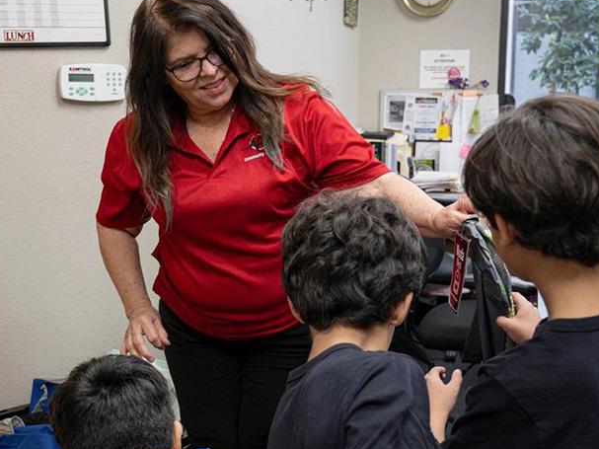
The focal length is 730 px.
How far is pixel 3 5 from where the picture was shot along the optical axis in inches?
82.3

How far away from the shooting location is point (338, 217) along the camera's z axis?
107cm

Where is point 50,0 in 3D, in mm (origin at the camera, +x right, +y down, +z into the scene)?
(-733, -660, 2149)

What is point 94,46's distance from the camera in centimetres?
224

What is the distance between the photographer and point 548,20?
4518 mm

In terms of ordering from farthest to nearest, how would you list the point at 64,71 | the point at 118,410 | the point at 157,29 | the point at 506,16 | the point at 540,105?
the point at 506,16 → the point at 64,71 → the point at 157,29 → the point at 118,410 → the point at 540,105

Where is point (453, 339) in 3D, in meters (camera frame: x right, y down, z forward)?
(0.57, 0.43, 2.70)

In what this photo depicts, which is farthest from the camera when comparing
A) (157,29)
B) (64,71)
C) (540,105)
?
(64,71)

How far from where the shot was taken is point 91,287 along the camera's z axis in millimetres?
2362

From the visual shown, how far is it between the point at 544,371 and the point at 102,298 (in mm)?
1771

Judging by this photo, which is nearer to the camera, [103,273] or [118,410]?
[118,410]

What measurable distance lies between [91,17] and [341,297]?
1557 millimetres

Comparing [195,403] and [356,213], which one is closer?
[356,213]

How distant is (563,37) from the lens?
4.53m

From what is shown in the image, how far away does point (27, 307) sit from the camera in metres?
2.24

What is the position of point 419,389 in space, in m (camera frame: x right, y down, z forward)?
(0.16, 0.22, 0.96)

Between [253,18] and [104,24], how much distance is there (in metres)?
0.69

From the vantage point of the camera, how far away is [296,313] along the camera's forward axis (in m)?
1.09

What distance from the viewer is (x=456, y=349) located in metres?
2.72

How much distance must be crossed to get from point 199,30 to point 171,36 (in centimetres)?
6

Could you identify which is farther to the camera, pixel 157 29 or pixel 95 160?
pixel 95 160

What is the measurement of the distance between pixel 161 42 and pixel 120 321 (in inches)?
48.2

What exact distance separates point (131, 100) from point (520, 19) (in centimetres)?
353
